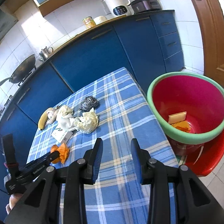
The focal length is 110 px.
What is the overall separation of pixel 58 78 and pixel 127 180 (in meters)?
0.662

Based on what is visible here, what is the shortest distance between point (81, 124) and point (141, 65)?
763 mm

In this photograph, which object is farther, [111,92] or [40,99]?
[40,99]

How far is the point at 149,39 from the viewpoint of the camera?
0.695m

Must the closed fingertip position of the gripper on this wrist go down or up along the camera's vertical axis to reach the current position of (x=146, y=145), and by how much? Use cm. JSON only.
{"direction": "down", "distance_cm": 2.2}

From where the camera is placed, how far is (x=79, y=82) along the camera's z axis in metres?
0.666

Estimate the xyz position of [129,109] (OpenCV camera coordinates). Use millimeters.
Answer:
(44, -7, 259)

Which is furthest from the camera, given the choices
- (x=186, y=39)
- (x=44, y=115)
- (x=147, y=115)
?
(x=186, y=39)

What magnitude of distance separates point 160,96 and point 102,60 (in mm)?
496

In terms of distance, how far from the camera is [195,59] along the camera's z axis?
821mm

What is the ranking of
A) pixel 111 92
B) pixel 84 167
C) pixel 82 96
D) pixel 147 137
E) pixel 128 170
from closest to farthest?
pixel 84 167 → pixel 128 170 → pixel 147 137 → pixel 111 92 → pixel 82 96

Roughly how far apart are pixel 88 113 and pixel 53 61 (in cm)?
50.4

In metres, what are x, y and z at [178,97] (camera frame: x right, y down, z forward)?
(0.262, -0.058, 0.357)

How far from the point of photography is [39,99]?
0.591m

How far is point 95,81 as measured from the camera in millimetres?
491

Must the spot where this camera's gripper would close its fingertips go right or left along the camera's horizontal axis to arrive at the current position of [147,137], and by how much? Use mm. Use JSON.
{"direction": "right", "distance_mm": 60}

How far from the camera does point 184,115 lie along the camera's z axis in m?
0.398

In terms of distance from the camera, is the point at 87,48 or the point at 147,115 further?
the point at 87,48

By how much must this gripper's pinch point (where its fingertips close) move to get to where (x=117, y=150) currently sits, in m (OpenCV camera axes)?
(0.004, 0.038, 0.071)

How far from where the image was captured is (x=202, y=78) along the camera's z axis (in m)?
0.240

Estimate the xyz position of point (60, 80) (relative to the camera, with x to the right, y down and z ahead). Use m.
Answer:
(-0.331, -0.205, 0.603)

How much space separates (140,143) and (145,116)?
2.53 inches

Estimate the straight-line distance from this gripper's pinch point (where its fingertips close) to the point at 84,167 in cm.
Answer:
6.1

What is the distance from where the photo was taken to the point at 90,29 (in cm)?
50.1

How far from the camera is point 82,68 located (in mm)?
628

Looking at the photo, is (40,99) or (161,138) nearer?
(161,138)

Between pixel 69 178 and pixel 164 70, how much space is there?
3.734ft
